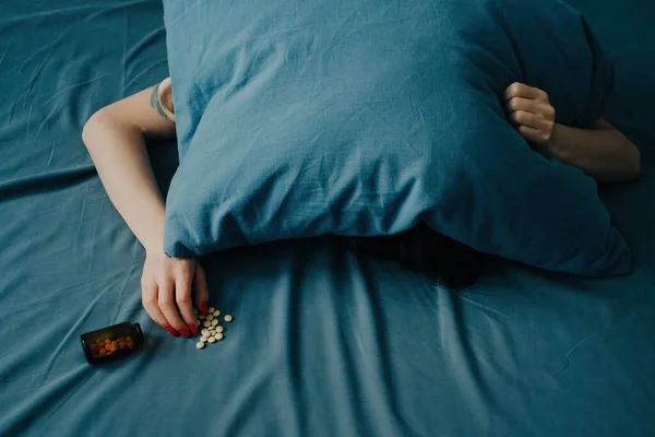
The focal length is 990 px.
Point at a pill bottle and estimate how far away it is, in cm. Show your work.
Location: (111, 342)
Opposite edges: (83, 350), (142, 332)
Size in the image = √((142 − 83)² + (350 − 332)²) = 62 px
Actual size ≈ 8.0 cm
Depth = focal length × actual size / size in the image = 990 × 8.0 / 62 = 127.7 cm
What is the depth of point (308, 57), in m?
1.280
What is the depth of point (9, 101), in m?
1.690
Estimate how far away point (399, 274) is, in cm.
139.7
